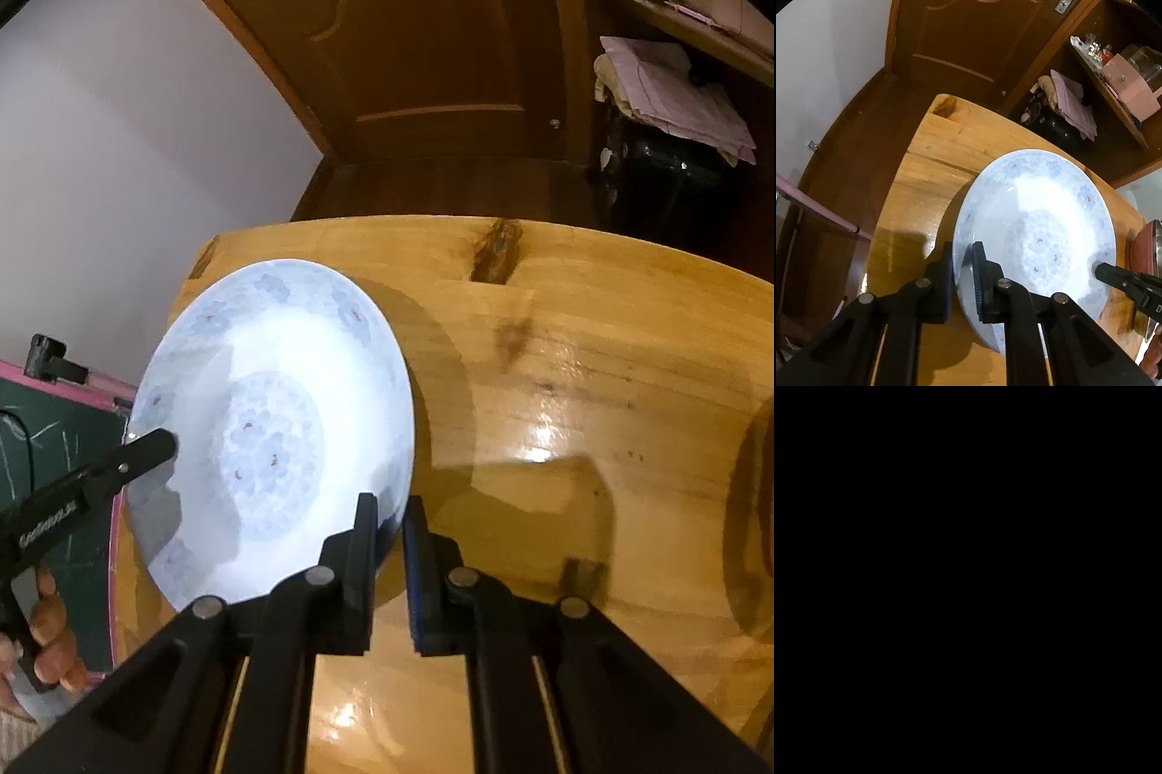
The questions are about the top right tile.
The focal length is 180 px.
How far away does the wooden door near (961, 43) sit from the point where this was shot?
79.4 cm
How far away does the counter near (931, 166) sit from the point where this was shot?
15.1 cm
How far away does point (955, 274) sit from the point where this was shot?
9.7 cm
